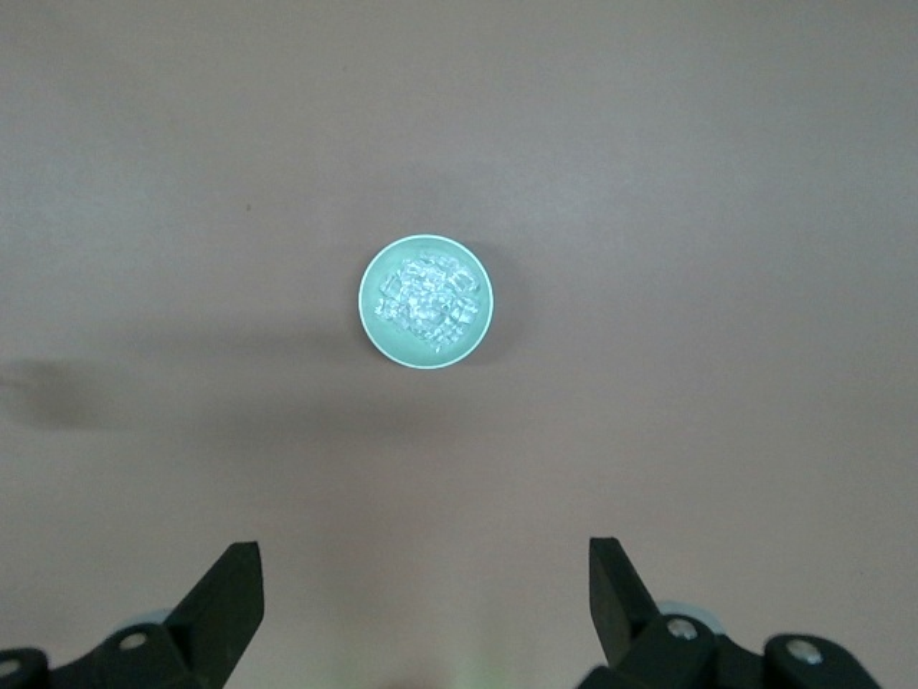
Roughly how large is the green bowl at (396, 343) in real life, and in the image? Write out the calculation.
True size ~ 13.6 cm
Edges: (359, 302), (492, 302)
Size in the image = 492 - 359 = 133 px
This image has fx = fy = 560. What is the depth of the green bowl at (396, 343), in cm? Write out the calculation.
Distance from the camera = focal length * true size / size in the image = 560 * 13.6 / 133 = 57.3 cm
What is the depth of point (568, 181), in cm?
58.7
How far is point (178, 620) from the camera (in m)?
0.114
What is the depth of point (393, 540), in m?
0.658
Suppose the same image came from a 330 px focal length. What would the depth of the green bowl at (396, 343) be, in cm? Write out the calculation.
Distance from the camera = focal length * true size / size in the image = 330 * 13.6 / 133 = 33.7 cm
